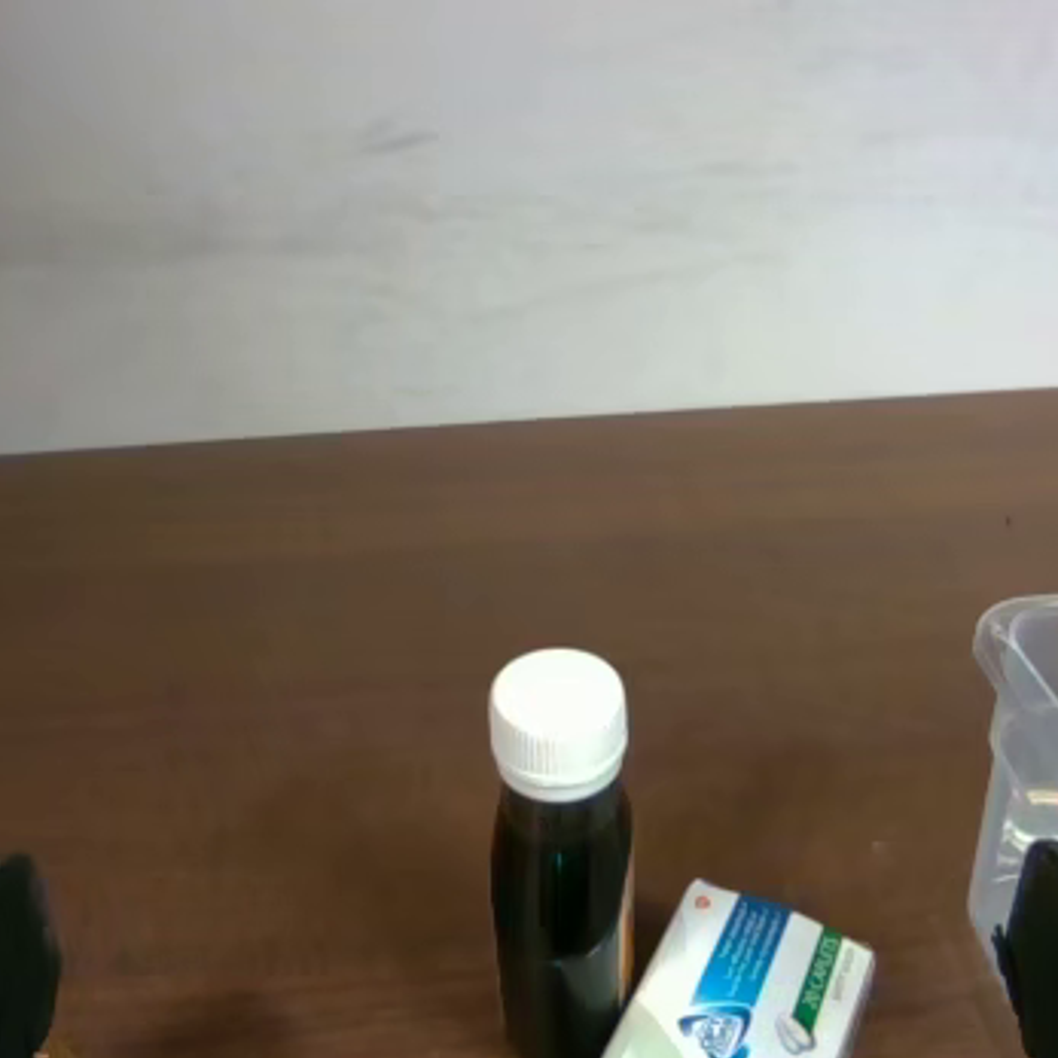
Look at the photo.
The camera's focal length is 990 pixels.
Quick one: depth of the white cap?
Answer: About 21.5 centimeters.
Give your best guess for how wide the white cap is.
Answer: About 2.8 centimeters.
